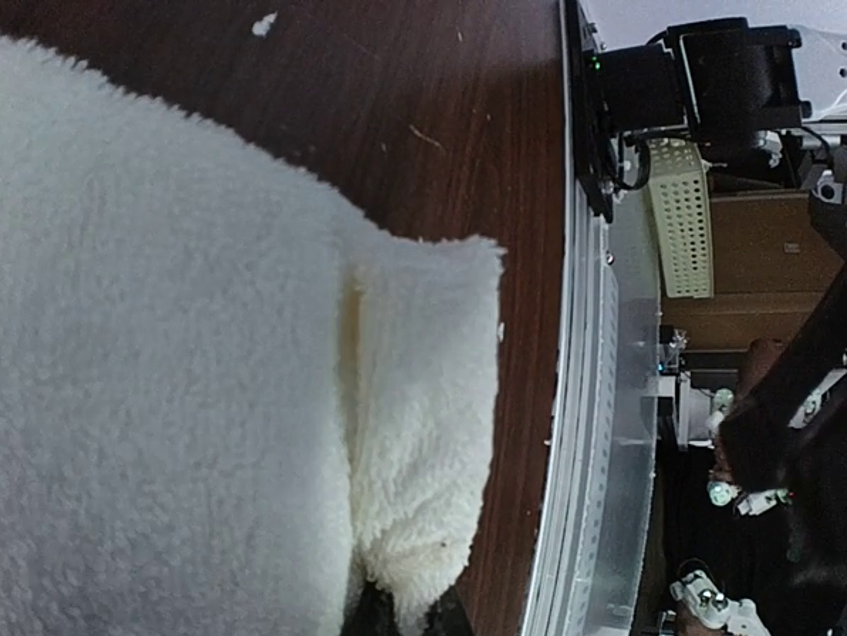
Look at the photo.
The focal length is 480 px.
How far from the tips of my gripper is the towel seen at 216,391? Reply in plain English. 6.2cm away.
